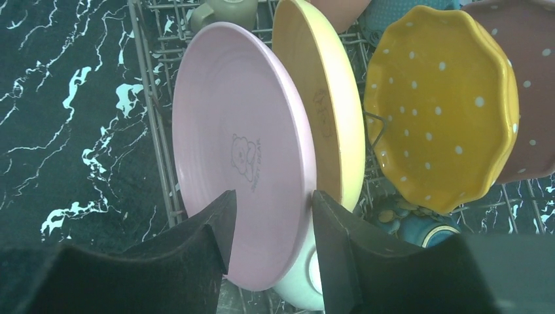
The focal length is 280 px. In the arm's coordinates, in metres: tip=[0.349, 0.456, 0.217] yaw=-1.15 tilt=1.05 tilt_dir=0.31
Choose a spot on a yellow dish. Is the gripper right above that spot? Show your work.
Yellow dish: pixel (442, 95)
Spot straight below the gripper: (244, 202)
Gap right in the picture ≈ 0.170 m
Gap up in the picture ≈ 0.095 m
Picture right, in the arm's axes = (cos(yaw), sin(yaw)) = (cos(-1.15), sin(-1.15)) = (0.408, -0.913)
Picture up, in the arm's axes = (-sin(yaw), cos(yaw)) = (0.913, 0.408)
Move = gap right · picture right + gap up · picture up = 0.170 · (0.408, -0.913) + 0.095 · (0.913, 0.408) = (0.156, -0.116) m
Goal = tip + move = (0.349, 0.456) + (0.156, -0.116) = (0.505, 0.340) m
Distance to move = √(0.156² + (-0.116)²) = 0.194 m
Lined up (within 0.02 m)? 0.194 ≥ 0.02, so no
